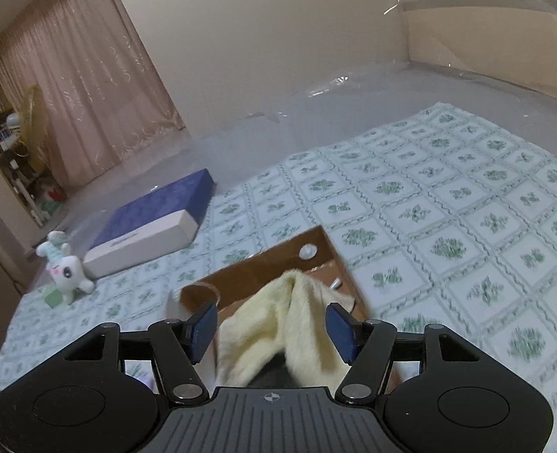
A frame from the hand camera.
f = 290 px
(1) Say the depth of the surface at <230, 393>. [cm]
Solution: 5.9 centimeters.
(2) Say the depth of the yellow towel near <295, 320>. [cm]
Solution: 24.4 centimeters.
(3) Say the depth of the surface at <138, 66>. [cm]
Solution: 163.7 centimeters.
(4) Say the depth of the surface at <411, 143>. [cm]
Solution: 58.3 centimeters.
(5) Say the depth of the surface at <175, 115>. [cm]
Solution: 182.8 centimeters.
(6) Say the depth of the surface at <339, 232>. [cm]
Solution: 44.2 centimeters.
